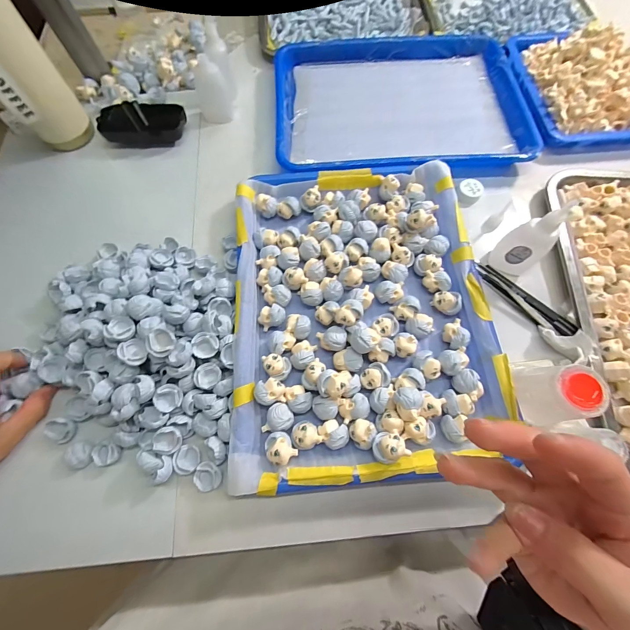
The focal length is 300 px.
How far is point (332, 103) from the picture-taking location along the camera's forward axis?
1.393ft

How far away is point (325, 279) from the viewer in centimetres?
31.9

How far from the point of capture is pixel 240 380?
274mm

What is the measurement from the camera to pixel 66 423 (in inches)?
10.89

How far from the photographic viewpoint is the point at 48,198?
0.431 m

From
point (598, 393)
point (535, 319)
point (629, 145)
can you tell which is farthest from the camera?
point (629, 145)

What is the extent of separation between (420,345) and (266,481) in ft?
0.641

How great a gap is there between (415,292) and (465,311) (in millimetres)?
54

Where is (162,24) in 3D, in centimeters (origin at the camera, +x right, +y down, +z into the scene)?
(-26.6, -50.6, 52.1)

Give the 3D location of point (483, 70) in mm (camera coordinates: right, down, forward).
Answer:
(251, -365, 446)

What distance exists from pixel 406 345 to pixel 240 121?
0.392 meters

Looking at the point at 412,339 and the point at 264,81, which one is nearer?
the point at 412,339

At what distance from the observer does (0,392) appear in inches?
10.69

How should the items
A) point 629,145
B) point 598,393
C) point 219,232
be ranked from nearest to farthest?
point 598,393 < point 219,232 < point 629,145

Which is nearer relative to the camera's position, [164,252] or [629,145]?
[164,252]

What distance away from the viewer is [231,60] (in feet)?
1.558

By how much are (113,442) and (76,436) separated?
0.048m

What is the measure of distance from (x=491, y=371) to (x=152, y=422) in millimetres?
311

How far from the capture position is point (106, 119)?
1.304ft

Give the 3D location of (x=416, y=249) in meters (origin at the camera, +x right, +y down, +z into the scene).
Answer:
(0.113, -0.073, 0.333)

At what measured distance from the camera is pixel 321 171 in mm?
359

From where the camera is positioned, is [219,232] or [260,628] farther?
[219,232]

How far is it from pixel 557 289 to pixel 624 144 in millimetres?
261
